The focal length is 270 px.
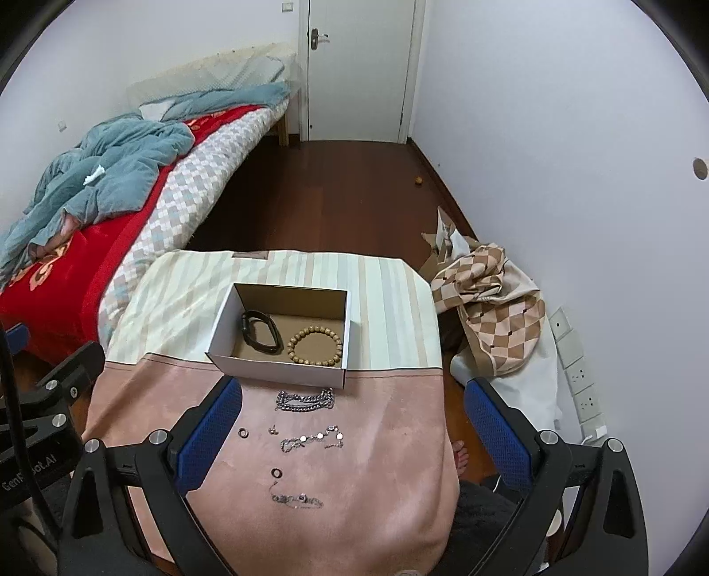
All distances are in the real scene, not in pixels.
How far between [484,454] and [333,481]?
0.62 m

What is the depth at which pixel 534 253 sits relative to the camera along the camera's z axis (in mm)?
785

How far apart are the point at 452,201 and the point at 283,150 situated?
1.38m

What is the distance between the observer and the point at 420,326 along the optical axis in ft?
1.41

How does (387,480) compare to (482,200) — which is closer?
(387,480)

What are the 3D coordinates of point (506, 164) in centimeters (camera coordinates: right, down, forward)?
(61.6, -54.6, 86.7)

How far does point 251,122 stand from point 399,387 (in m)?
1.38

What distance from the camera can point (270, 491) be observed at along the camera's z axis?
0.27 meters

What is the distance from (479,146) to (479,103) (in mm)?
228

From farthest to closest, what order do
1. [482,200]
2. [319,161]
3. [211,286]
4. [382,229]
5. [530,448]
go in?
[319,161] > [382,229] > [482,200] > [211,286] > [530,448]

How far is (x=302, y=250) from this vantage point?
1179 millimetres

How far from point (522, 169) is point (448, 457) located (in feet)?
3.17

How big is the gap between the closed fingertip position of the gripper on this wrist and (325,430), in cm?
24.0

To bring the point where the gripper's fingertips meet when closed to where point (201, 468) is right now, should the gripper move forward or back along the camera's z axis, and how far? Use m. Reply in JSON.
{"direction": "back", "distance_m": 0.063}

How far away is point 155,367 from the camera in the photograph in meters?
0.34

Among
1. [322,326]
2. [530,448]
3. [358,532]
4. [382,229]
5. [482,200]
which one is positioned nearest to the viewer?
[530,448]

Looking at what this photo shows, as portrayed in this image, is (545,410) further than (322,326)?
Yes

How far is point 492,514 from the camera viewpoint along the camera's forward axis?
0.778 feet

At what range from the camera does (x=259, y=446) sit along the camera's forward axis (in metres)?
0.30

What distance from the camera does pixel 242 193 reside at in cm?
147.2

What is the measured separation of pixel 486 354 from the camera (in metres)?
0.64

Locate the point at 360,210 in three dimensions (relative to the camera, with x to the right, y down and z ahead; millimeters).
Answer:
(41, -479, 1396)

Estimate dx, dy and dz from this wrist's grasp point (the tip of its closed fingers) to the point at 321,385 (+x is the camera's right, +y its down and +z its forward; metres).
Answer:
(-0.043, 0.079, 0.228)

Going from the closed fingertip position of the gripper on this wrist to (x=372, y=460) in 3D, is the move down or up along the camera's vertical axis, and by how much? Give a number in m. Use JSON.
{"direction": "down", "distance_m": 0.166}

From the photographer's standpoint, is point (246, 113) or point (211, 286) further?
point (246, 113)

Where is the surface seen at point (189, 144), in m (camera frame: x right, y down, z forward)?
(-0.616, -0.591, 0.772)

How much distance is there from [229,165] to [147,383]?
83.0 centimetres
